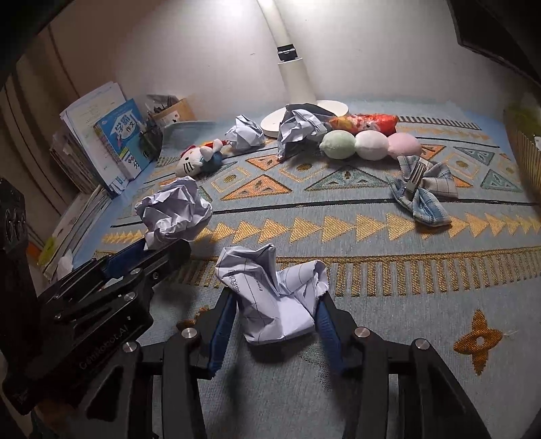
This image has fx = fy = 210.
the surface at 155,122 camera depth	16 in
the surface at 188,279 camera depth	7 in
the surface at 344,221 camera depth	6 in
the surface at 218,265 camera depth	5 in
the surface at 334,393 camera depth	3 in
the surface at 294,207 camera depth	7 in
